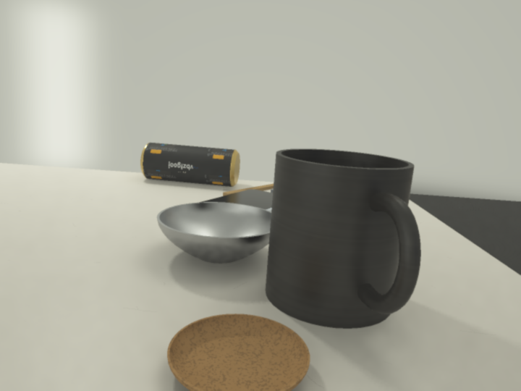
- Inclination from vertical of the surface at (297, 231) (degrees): 0°
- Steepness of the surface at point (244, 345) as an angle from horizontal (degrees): 0°
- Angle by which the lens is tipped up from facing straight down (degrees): 77°
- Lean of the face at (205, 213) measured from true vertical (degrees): 33°
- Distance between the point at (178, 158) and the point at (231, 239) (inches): 12 inches
